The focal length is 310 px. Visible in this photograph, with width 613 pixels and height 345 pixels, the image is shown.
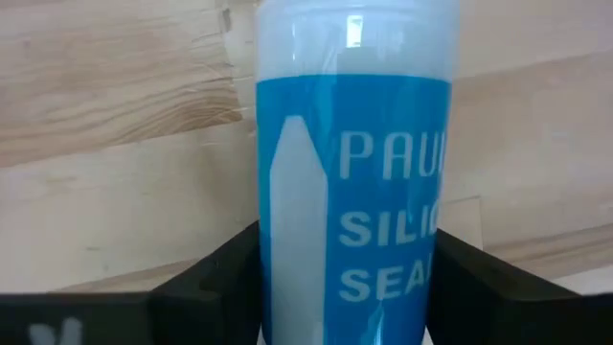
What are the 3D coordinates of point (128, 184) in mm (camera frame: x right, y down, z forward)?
(-58, 3, 101)

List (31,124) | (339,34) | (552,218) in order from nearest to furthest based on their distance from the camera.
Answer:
1. (339,34)
2. (31,124)
3. (552,218)

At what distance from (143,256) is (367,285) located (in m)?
0.079

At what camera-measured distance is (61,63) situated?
92 mm

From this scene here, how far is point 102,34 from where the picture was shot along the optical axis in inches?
3.59

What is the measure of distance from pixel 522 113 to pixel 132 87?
131mm

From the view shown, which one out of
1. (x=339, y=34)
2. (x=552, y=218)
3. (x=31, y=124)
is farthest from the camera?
(x=552, y=218)

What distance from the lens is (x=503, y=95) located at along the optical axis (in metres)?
0.107

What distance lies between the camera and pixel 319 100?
6.3 cm

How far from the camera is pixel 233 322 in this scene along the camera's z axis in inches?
2.62

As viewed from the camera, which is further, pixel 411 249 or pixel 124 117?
pixel 124 117

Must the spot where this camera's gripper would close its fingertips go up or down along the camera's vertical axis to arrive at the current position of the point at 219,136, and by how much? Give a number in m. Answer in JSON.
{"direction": "up", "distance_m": 0.031}

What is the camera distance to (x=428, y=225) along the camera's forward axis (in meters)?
0.073

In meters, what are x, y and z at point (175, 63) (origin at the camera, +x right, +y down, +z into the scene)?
(-0.040, -0.034, 0.095)

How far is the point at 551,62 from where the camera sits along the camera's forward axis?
10.6 cm

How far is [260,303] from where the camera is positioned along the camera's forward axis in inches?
3.46

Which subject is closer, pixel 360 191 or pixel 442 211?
pixel 360 191

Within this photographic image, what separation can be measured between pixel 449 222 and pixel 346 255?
6.5cm

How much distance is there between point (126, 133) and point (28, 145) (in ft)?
0.098

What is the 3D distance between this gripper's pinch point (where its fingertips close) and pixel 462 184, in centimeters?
4.8

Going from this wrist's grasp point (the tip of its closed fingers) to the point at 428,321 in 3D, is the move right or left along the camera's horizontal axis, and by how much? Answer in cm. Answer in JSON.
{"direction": "right", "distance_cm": 2.3}

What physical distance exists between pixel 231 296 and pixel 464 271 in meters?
0.051

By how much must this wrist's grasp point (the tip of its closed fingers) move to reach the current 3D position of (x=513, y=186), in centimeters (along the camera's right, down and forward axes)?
(6.6, -1.4, 0.5)

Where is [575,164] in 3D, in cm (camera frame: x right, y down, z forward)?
(10.0, -0.4, 11.5)

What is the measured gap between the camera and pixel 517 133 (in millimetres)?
110

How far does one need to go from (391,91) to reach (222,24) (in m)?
0.060

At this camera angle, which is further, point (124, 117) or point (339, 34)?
point (124, 117)
